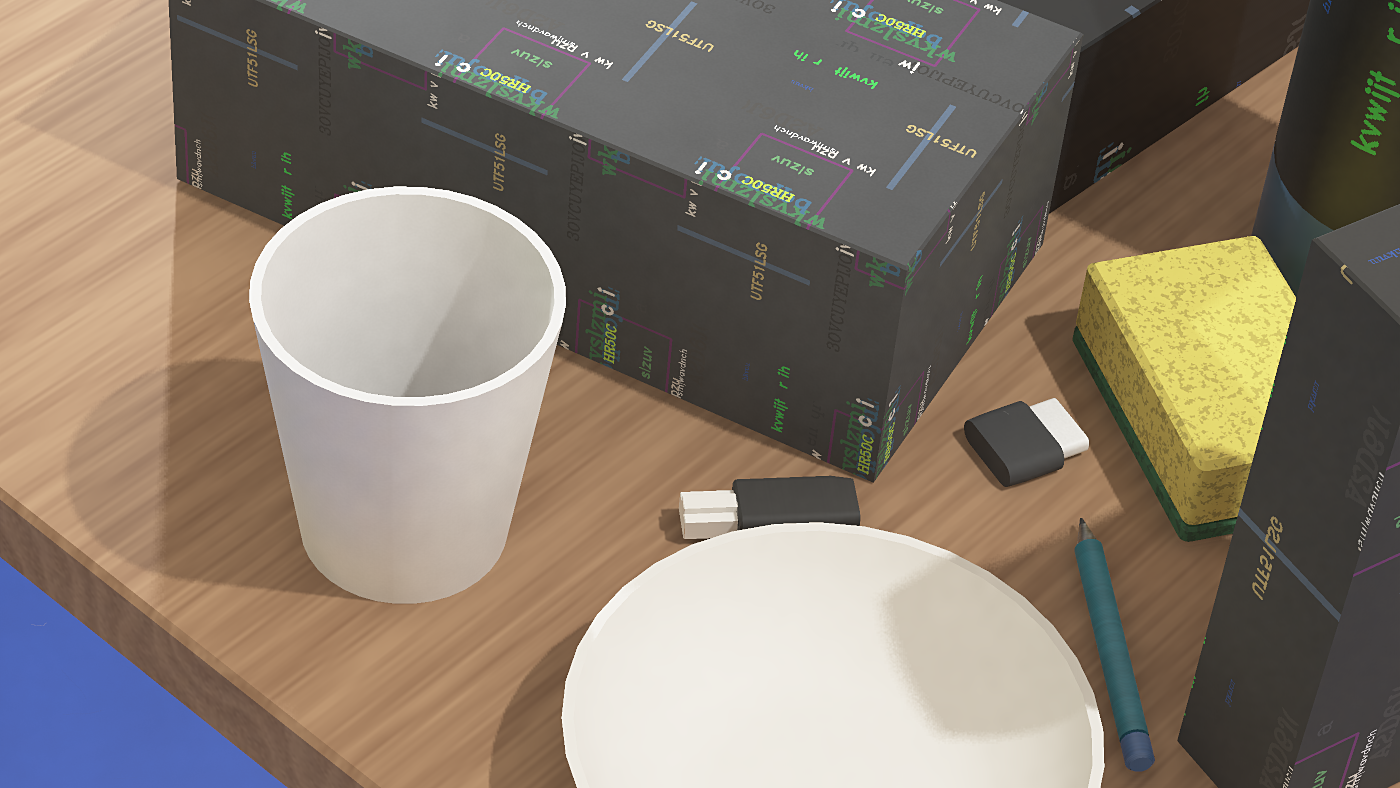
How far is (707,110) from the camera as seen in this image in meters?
0.964

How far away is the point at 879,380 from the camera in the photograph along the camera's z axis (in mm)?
957

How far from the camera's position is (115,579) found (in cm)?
94.1

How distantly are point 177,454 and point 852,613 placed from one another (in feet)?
0.643

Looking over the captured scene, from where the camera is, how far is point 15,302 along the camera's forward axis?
3.318 feet

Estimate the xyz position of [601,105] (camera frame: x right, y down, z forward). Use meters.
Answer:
(-0.027, -0.080, 0.962)

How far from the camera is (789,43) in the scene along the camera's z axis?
98.7 centimetres

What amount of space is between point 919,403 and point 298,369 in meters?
0.204

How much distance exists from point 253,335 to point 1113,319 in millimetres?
248

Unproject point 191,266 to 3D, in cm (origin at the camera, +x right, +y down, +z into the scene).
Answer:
(-15.0, -3.8, 102.7)

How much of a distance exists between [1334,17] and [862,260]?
6.24 inches

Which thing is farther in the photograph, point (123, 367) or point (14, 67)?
point (14, 67)

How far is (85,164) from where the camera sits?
3.461 feet

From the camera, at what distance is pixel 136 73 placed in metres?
1.086

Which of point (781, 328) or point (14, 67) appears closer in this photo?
point (781, 328)

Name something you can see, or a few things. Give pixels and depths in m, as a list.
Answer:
- sponge (1188, 368): 0.981 m

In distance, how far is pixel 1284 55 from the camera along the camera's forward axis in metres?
1.131
